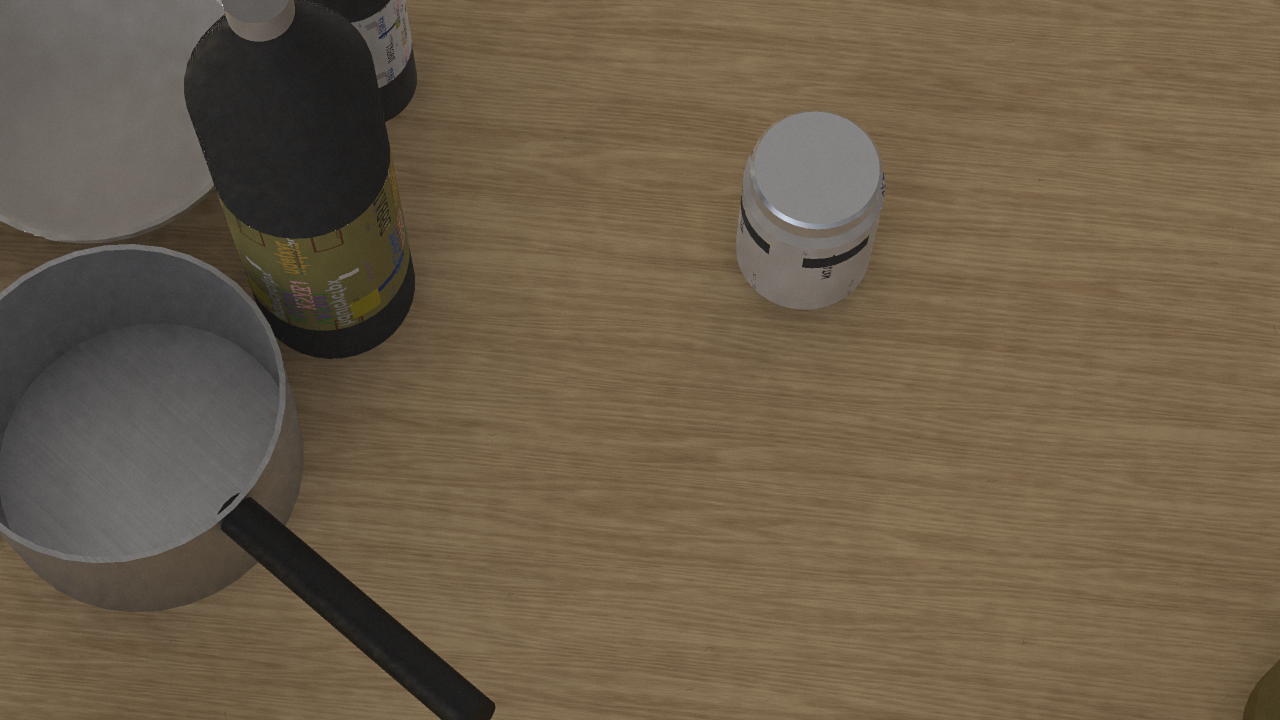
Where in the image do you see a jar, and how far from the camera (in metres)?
(809,209), 1.212 metres

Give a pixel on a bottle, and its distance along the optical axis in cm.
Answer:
(304, 172), 108.6 cm

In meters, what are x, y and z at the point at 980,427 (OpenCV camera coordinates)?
(0.184, 0.036, 1.280)

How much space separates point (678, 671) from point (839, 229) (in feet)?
0.796

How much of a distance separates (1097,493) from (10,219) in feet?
1.957

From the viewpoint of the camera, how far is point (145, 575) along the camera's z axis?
117.6cm

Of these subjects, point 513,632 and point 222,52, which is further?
point 513,632

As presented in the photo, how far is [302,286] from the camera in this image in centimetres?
120.2

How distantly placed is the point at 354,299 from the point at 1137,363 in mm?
426

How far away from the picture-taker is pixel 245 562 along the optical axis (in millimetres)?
1233

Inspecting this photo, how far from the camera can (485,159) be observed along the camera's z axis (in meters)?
1.338

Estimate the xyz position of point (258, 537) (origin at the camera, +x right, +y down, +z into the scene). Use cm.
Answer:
(-18.5, 8.6, 115.1)

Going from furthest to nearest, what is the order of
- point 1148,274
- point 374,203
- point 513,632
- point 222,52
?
point 1148,274
point 513,632
point 374,203
point 222,52

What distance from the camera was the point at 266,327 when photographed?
119.5cm

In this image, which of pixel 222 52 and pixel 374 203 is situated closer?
pixel 222 52

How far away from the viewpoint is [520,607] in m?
1.240

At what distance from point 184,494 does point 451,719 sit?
24.3 centimetres

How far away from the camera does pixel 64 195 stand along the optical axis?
1.321 meters

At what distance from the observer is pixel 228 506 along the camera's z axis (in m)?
1.160
